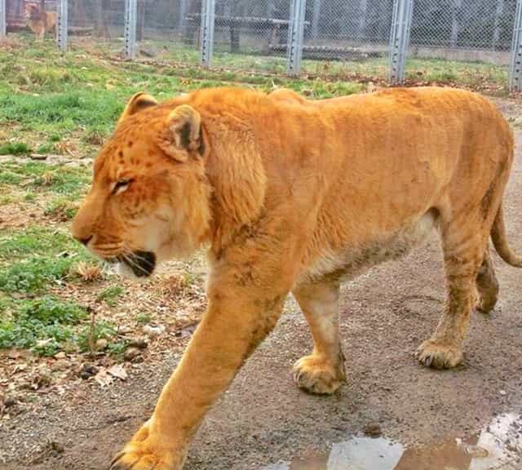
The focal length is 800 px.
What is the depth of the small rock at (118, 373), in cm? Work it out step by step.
Edges: (106, 371), (126, 371)
Real span: about 10.6 cm
Span in the image = 126 - 106 = 20 px
Depth = focal length * real span / span in the image = 800 * 10.6 / 20 = 424.0 cm
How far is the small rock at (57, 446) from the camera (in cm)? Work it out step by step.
Edges: (49, 447), (64, 447)
Real span: about 6.4 cm
Span in the image = 64 - 49 = 15 px
Depth = focal length * real span / span in the image = 800 * 6.4 / 15 = 341.3 cm
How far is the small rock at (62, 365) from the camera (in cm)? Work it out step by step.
Edges: (51, 365), (71, 364)
Real span: about 10.6 cm
Span in the image = sqrt((71 - 51)^2 + (365 - 364)^2) = 20 px
Depth = focal length * real span / span in the image = 800 * 10.6 / 20 = 424.0 cm
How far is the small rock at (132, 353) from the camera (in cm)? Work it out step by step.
Edges: (124, 354), (142, 354)
Real span: about 10.0 cm
Span in the image = 142 - 124 = 18 px
Depth = focal length * real span / span in the image = 800 * 10.0 / 18 = 444.4 cm
